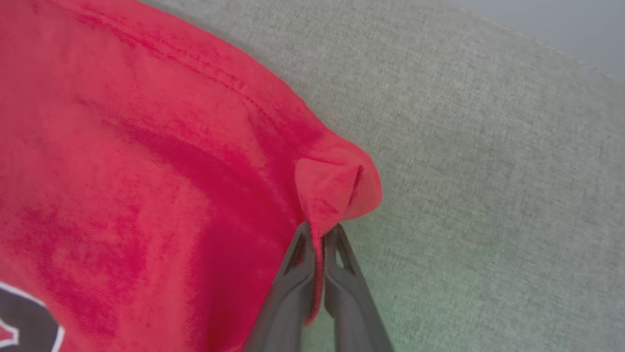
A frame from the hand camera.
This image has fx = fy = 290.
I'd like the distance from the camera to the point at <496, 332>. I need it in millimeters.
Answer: 139 millimeters
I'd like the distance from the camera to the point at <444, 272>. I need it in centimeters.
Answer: 13.8 centimeters
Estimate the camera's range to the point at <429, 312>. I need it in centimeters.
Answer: 13.9 centimeters
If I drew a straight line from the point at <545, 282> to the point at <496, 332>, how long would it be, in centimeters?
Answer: 3.4 centimeters
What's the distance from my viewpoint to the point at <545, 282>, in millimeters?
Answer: 137 millimeters
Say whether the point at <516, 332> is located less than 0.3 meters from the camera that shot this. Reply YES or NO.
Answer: YES
